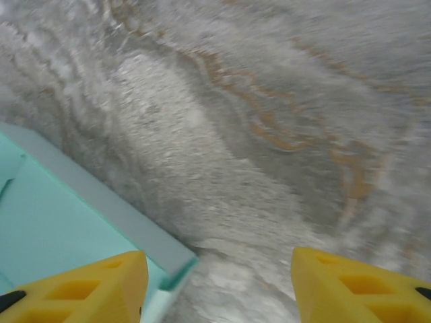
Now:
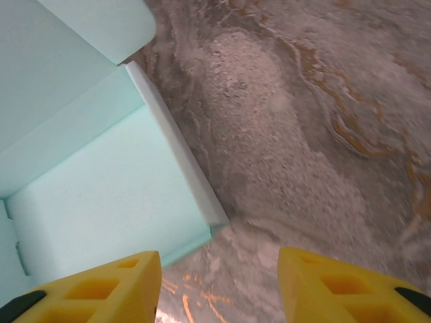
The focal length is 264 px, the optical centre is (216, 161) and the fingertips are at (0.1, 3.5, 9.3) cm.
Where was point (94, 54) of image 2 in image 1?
out of view
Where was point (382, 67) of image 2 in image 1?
[283, 56]
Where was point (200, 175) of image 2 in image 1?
[135, 213]
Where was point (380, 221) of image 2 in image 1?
[316, 214]
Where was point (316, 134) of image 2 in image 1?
[236, 140]
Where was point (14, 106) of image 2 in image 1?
out of view
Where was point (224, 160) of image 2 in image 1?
[156, 189]
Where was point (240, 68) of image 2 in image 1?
[150, 92]
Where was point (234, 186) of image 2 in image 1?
[172, 213]
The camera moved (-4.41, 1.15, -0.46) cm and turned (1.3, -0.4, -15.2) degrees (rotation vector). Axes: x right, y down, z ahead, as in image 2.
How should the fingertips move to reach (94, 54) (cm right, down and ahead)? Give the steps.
Match in image 1: out of view, so can't triangulate
Depth by eye ~ 12.7 cm
Right of the camera = (x - centre x) * depth / focal length = (94 - 216) * 12.7 / 264 = -5.9 cm
Down from the camera = (y - centre y) * depth / focal length = (54 - 161) * 12.7 / 264 = -5.1 cm
Offset = (right, down, depth) - fingertips = (-5.9, -5.1, 12.7) - (0.1, 3.5, 9.3) = (-6.0, -8.6, 3.4) cm
Would closing now pinch that exact spot? no
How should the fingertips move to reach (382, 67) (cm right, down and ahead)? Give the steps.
Match in image 1: (283, 56)
Lens distortion: small
Without the rotation = (283, 56) rotated by (-1.3, 0.4, 15.2) degrees = (309, 84)
Shift in x = 309 - 382 = -73 px
Pixels from centre = 309 - 216 = 93 px
Depth = (focal length * move right - pixels from centre * move ahead) / shift = (264 * (-4.41) - 93 * (-0.46)) / (-73) = (-1164.24 - (-42.78)) / (-73) = -1121.46 / (-73) = 15.4 cm
Right of the camera = (x - centre x) * depth / focal length = (382 - 216) * 15.4 / 264 = 9.7 cm
Down from the camera = (y - centre y) * depth / focal length = (67 - 161) * 15.4 / 264 = -5.5 cm
Offset = (right, down, depth) - fingertips = (9.7, -5.5, 15.4) - (0.1, 3.5, 9.3) = (9.6, -9.0, 6.1) cm
Would closing now pinch that exact spot? no
